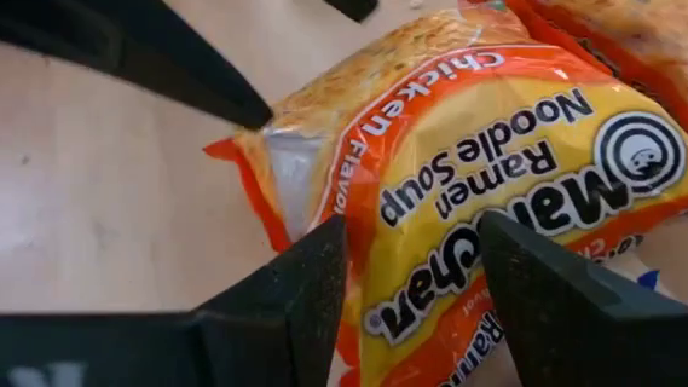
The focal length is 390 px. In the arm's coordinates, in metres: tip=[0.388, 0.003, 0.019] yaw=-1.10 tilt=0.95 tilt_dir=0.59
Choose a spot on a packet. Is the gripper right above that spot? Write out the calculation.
Packet: at (464, 121)
Going straight down, the gripper lands at: (416, 236)
Offset right in the image ≈ 0.016 m
Offset up in the image ≈ 0.022 m
Image right, in the arm's axes = (cos(yaw), sin(yaw)) = (cos(-1.10), sin(-1.10)) = (0.454, -0.891)
Image up, in the arm's axes = (-sin(yaw), cos(yaw)) = (0.891, 0.454)
Move = offset right × image right + offset up × image up = 0.016 × (0.454, -0.891) + 0.022 × (0.891, 0.454) = (0.027, -0.004) m
Target = tip + move = (0.388, 0.003) + (0.027, -0.004) = (0.415, -0.001) m
Length of the move = √(0.027² + (-0.004)²) = 0.027 m
Lined up (within 0.02 m)? 0.027 ≥ 0.02, so no
